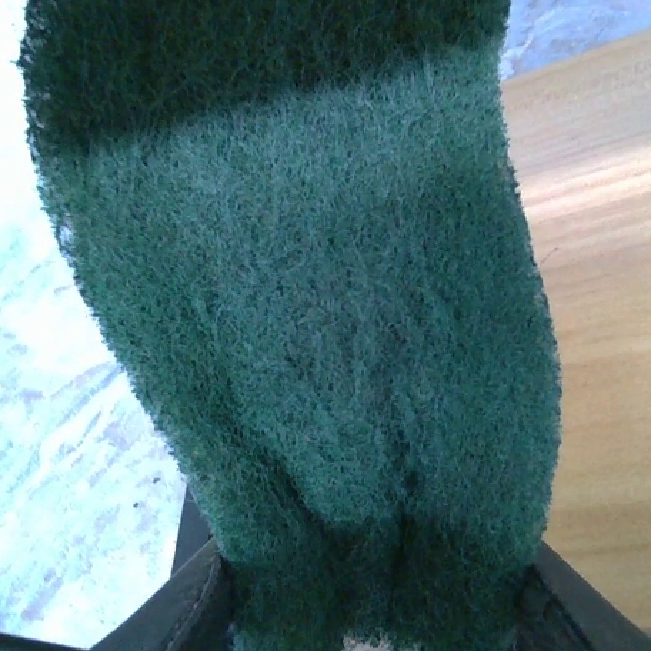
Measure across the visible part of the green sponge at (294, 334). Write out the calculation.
True size ~ 5.8 cm
Opposite edges: (119, 359), (546, 299)
Size in pixels = sqrt((546 - 119)**2 + (359 - 299)**2) = 431 px
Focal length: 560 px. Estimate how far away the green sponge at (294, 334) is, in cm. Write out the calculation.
Distance from the camera = focal length * true size / size in pixels = 560 * 5.8 / 431 = 7.5 cm
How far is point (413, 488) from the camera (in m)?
0.08
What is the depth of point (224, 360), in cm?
7.7
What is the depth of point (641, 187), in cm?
16.3
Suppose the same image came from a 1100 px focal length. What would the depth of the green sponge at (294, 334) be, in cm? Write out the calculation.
Distance from the camera = focal length * true size / size in pixels = 1100 * 5.8 / 431 = 14.8 cm
